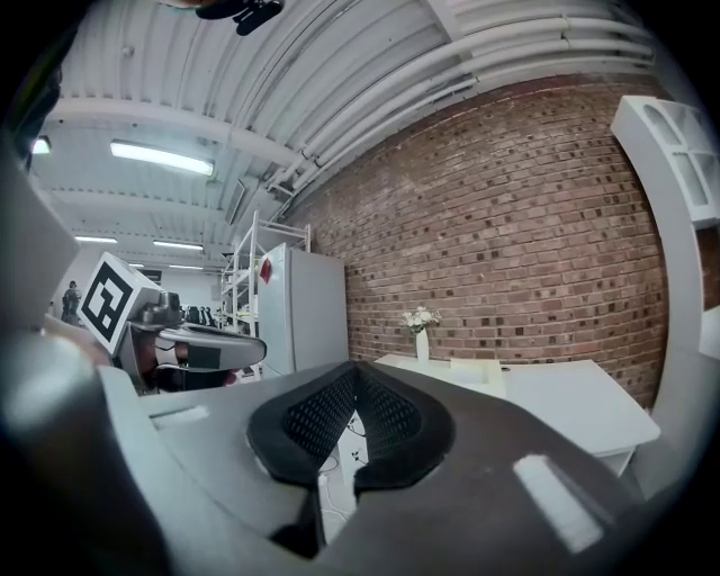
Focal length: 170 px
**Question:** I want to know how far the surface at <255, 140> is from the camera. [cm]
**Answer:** 127.0 cm.

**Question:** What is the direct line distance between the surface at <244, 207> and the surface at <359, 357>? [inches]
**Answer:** 101.9 in.

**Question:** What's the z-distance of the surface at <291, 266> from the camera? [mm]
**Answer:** 1026 mm.

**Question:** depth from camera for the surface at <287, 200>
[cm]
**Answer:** 202.1 cm.

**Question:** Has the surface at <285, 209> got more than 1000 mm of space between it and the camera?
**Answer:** Yes.

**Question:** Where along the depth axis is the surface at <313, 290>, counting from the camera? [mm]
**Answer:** 1131 mm.

